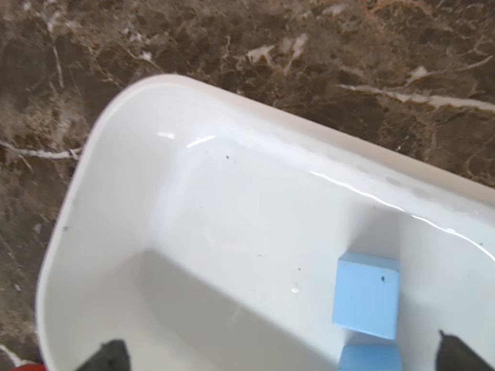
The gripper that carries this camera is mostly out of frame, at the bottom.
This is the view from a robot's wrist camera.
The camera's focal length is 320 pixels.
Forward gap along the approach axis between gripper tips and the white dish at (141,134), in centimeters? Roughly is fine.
11 centimeters
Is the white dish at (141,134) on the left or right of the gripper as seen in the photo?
Left
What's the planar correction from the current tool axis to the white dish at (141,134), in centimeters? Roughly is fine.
Left: 8 centimeters, then up: 2 centimeters
